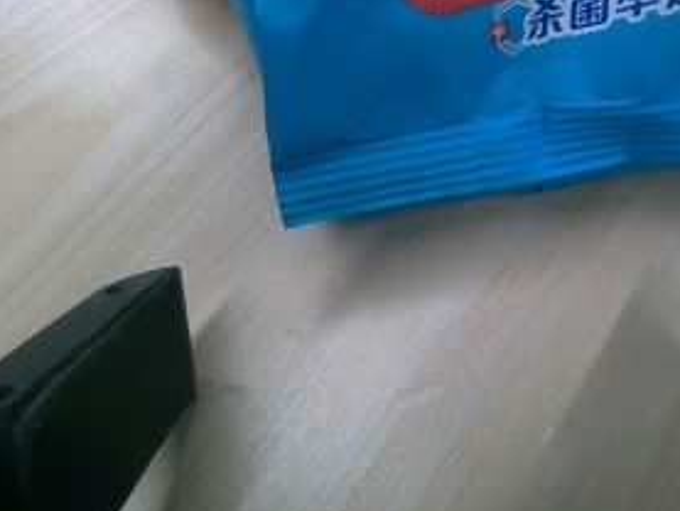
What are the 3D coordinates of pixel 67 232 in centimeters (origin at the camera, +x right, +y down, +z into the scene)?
(-5.6, -0.5, 11.5)

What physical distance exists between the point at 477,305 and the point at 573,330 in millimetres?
18

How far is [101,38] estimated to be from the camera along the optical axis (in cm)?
14.1

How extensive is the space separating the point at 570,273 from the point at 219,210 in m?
0.073

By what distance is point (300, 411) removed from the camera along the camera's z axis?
9.4 centimetres

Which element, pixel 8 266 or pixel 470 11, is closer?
pixel 470 11

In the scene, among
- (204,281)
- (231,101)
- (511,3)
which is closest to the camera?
(511,3)

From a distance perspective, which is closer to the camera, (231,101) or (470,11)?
(470,11)

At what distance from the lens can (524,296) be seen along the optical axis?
10.0 centimetres

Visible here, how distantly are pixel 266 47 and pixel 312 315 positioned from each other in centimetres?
4.8

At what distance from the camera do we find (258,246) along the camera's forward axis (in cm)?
11.0

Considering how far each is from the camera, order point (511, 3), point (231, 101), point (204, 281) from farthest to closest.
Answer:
1. point (231, 101)
2. point (204, 281)
3. point (511, 3)

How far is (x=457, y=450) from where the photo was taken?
8.9cm

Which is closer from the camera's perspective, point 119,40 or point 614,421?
point 614,421

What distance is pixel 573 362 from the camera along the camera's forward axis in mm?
93

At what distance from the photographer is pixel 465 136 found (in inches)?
3.80

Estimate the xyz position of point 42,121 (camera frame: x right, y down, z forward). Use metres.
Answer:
(-0.068, -0.031, 0.130)

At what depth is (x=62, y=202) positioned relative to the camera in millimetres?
119

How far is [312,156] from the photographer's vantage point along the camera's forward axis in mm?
97

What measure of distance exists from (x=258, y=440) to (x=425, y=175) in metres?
0.055

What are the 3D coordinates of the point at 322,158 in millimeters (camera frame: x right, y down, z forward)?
(-3, -18, 97)

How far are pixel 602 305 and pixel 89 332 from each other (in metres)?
0.086
